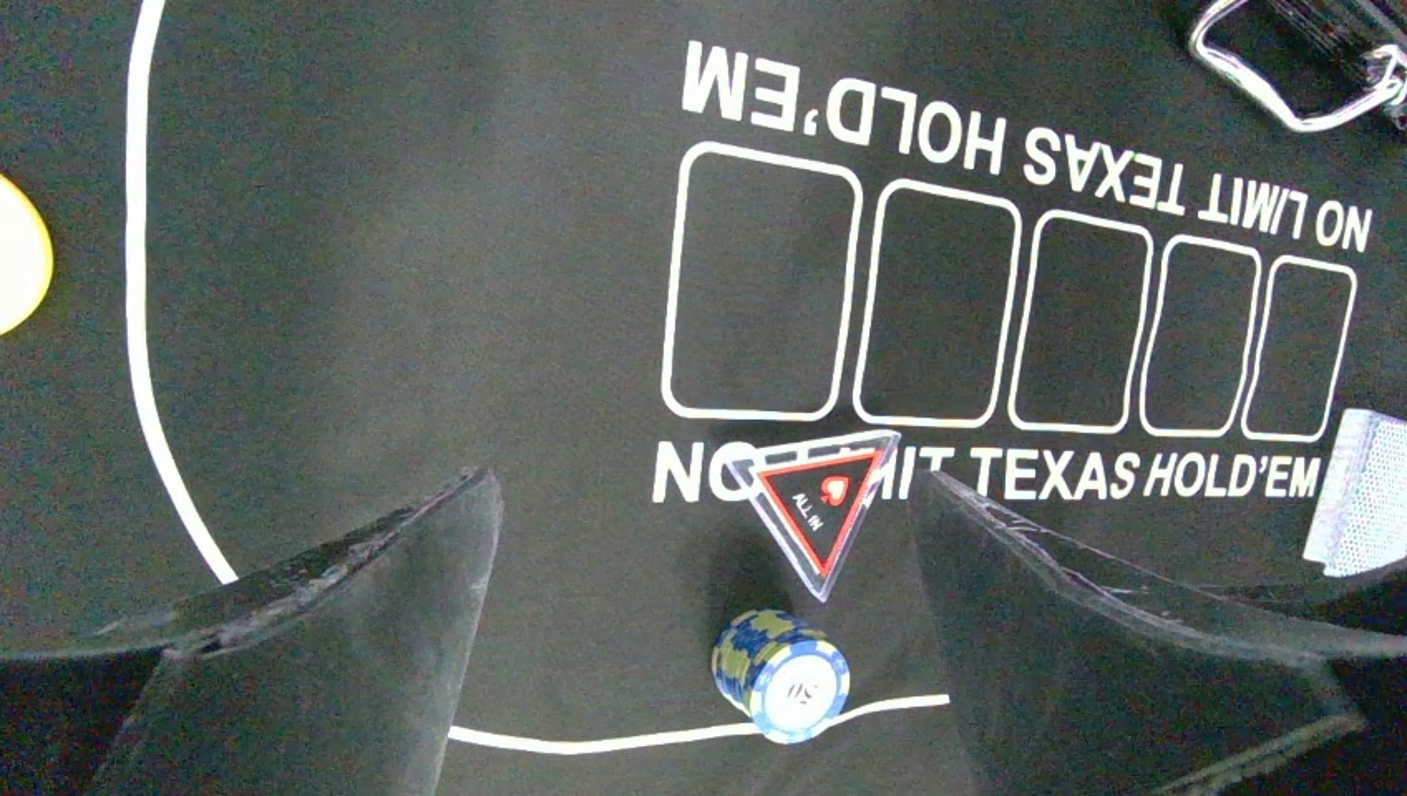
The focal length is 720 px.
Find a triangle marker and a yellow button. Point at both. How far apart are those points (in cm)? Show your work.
Triangle marker: at (808, 480), depth ≈ 26.6 cm
Yellow button: at (27, 249), depth ≈ 17.9 cm
Offset in the image plane ≈ 22.1 cm
Depth offset = 26.6 - 17.9 = 8.7 cm
Distance = √(offset in the image plane² + depth offset²) = √(22.1² + 8.7²) = 23.8 cm
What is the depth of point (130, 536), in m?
0.198
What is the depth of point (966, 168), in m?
0.280
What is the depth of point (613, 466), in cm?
24.6
